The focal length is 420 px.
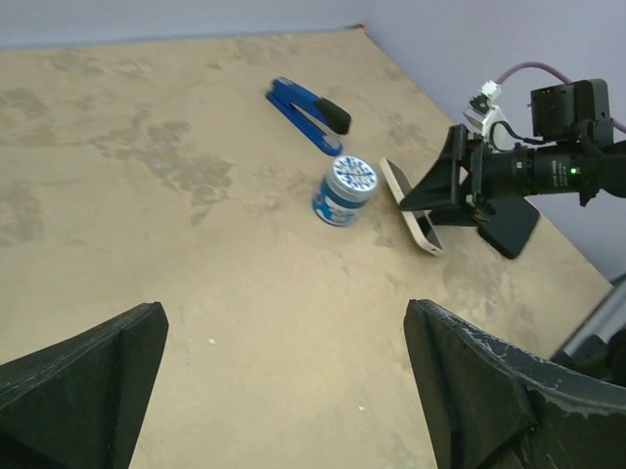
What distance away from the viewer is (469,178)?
52.7cm

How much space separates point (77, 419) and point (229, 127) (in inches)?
21.36

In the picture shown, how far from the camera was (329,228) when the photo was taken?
1.801 feet

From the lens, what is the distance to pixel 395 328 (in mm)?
495

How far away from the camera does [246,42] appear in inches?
28.86

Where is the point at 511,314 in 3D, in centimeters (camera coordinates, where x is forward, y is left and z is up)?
(57.5, -27.1, -10.9)

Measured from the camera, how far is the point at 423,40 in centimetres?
85.8

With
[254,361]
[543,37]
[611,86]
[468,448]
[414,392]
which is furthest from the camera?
[543,37]

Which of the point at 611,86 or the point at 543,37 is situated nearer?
the point at 611,86

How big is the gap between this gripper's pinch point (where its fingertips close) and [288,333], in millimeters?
306

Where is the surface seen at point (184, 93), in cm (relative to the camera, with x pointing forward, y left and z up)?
(60.3, 18.5, 20.3)

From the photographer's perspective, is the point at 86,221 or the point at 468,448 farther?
the point at 86,221

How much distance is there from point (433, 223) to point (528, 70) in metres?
0.360

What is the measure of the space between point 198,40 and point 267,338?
0.516 metres

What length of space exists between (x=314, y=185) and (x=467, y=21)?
1.543 ft

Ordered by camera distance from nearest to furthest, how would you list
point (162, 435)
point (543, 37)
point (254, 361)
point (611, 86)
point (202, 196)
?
1. point (162, 435)
2. point (254, 361)
3. point (202, 196)
4. point (611, 86)
5. point (543, 37)

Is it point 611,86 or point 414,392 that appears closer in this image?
point 414,392

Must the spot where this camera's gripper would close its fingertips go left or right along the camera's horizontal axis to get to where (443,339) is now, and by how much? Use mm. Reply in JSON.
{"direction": "right", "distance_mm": 45}

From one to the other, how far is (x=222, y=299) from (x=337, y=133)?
0.303 metres

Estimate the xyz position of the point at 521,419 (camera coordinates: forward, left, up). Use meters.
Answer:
(0.073, -0.037, -0.032)

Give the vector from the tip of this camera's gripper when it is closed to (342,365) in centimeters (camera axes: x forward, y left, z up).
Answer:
(29.6, -4.1, -11.3)

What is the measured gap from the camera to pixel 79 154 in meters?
0.481

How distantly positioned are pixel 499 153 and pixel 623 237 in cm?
36.5

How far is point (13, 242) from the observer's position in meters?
0.397

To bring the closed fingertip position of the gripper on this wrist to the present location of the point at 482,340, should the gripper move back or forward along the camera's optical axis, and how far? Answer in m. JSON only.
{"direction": "back", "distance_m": 0.047}

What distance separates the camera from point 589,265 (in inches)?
27.90

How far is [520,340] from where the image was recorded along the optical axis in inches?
21.78
